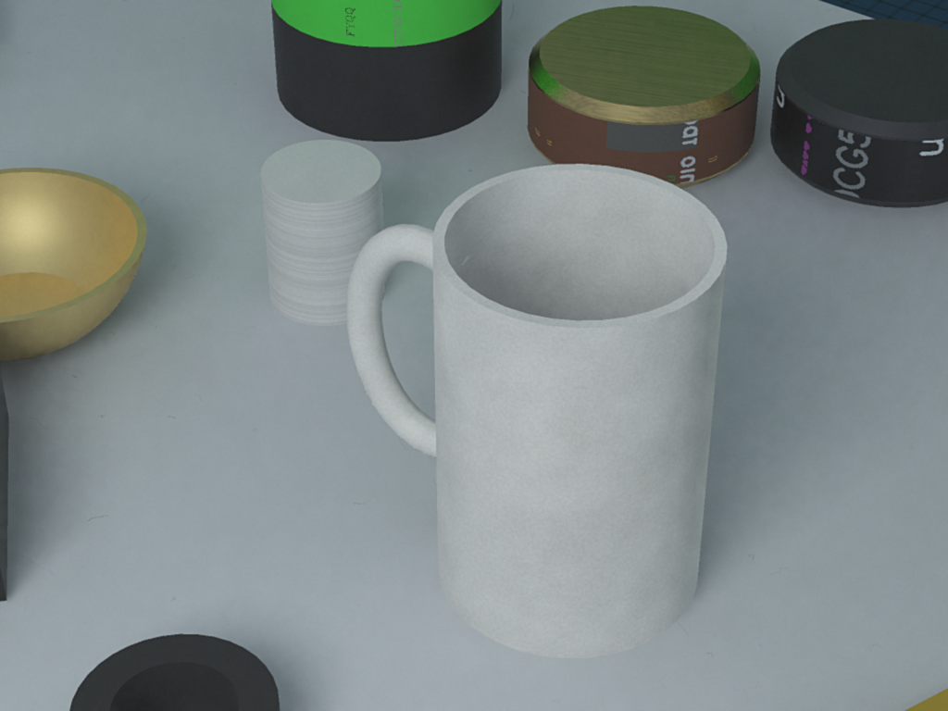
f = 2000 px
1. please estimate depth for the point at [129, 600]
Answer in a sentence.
The range from the camera to the point at [129, 600] is 555 mm.
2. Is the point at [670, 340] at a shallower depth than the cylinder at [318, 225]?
Yep.
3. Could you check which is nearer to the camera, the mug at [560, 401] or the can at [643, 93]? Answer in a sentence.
Comparing how far the mug at [560, 401] and the can at [643, 93] are from the camera, the nearer is the mug.
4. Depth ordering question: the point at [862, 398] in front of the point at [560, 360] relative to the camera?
Nope.
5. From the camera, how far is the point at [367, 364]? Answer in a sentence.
The camera is separated from the point at [367, 364] by 564 mm.
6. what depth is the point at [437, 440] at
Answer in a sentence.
The estimated depth of the point at [437, 440] from the camera is 531 mm.
